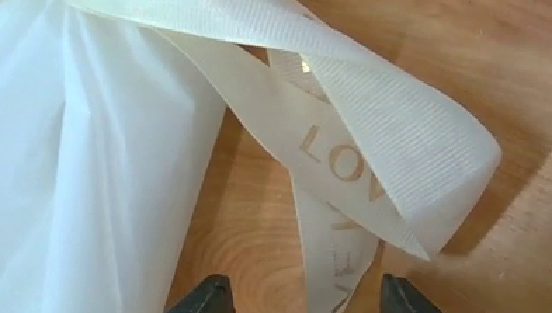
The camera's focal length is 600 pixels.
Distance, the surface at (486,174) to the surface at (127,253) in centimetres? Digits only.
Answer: 9.7
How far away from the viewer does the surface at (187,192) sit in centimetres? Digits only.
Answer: 17.0
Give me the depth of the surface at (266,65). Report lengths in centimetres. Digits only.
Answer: 14.9
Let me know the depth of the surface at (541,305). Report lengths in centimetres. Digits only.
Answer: 13.0
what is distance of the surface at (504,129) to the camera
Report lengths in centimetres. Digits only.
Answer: 13.7
